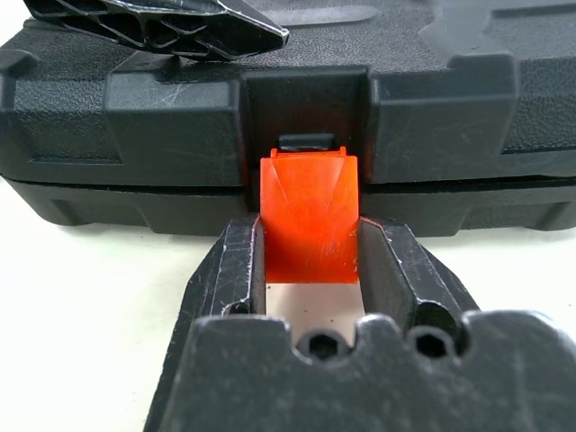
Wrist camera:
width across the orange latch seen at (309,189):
2.7 cm
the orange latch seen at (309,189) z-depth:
9.9 cm
